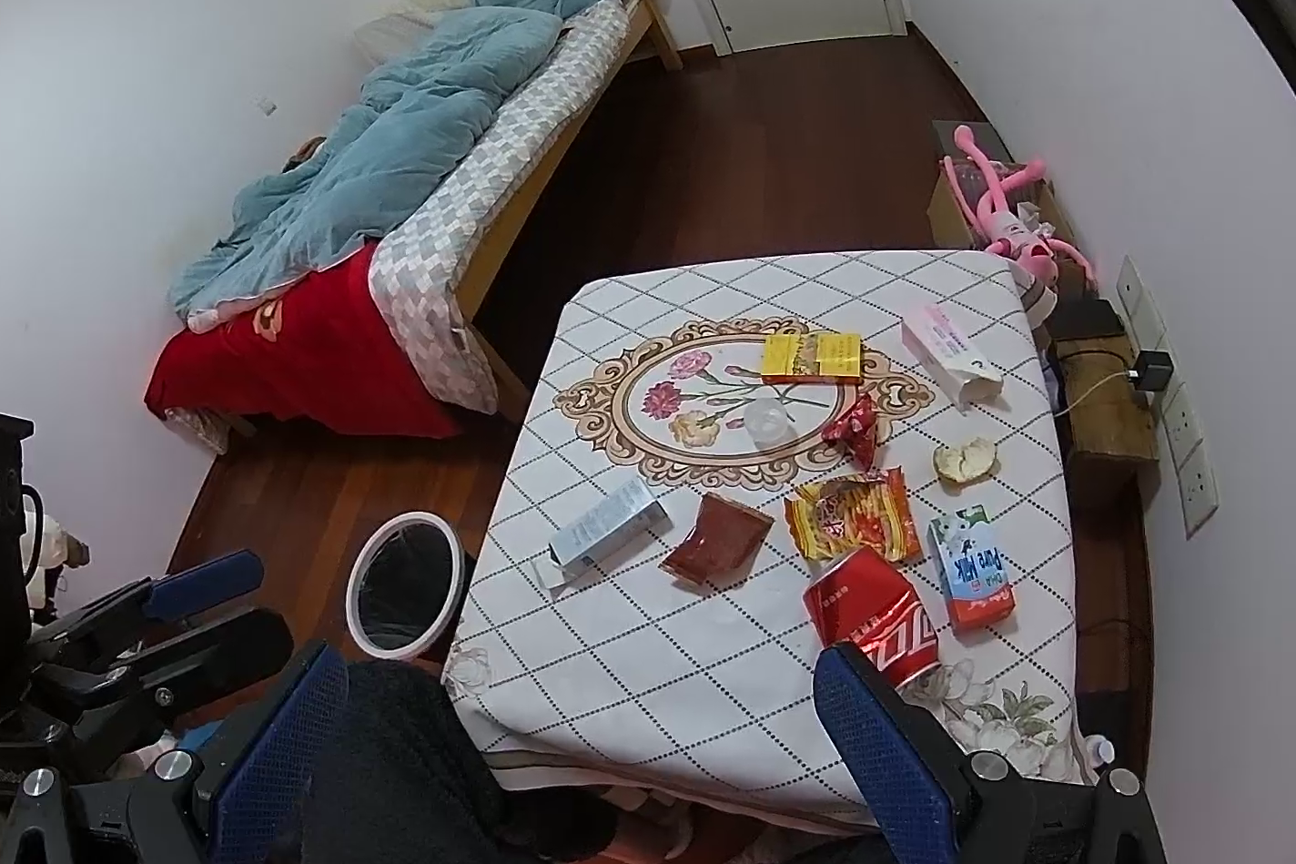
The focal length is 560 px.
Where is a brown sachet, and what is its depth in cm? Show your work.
Position in the image: (712, 544)
Endpoints: (695, 587), (738, 503)
Span in the image = sqrt((738 - 695)^2 + (587 - 503)^2) = 94 px
Real span ≈ 7.9 cm
Distance = focal length * real span / span in the image = 560 * 7.9 / 94 = 47.1 cm
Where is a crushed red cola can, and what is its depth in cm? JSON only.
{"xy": [871, 604], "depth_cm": 34.3}
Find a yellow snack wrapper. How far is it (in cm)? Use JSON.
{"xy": [853, 517], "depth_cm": 41.2}
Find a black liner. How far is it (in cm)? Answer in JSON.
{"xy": [407, 585], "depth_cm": 96.7}
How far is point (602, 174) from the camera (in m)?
1.729
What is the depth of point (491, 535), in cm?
58.3
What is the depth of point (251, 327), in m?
1.184
